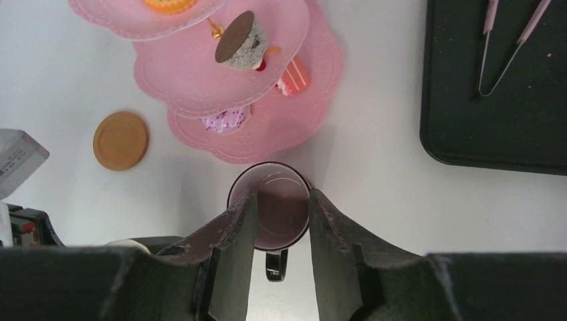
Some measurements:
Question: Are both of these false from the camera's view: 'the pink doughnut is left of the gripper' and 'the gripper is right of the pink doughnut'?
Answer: no

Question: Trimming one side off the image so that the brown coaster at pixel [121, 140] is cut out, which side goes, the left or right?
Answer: left

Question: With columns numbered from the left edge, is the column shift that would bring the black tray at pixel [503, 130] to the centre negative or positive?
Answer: negative

